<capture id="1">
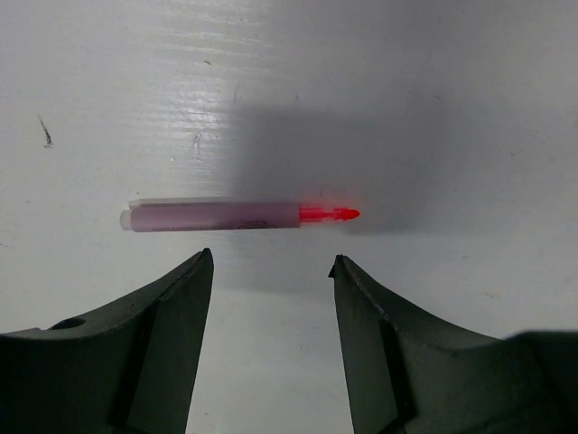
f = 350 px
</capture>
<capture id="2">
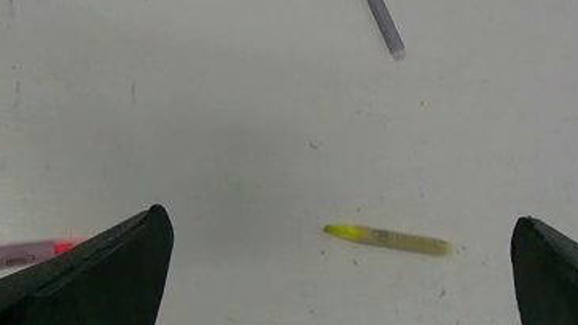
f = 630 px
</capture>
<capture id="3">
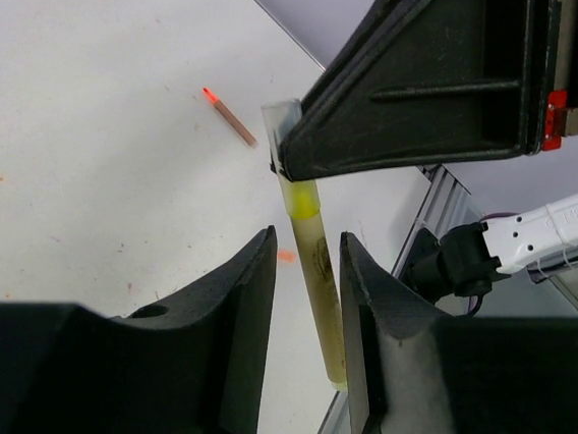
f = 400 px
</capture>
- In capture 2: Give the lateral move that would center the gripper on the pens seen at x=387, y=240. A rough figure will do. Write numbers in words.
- two centimetres to the right
